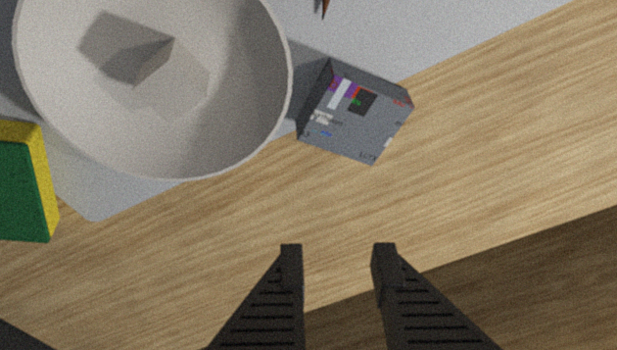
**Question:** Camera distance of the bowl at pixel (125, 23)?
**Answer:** 33.0 centimetres.

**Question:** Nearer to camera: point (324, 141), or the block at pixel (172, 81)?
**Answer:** The block at pixel (172, 81).

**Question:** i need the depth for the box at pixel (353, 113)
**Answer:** 36.4 centimetres.

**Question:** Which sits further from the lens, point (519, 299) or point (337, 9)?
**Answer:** Point (519, 299).

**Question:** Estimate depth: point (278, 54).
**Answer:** 32.7 centimetres.

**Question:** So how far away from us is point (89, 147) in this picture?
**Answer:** 36.0 centimetres.

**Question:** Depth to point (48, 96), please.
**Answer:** 33.3 centimetres.

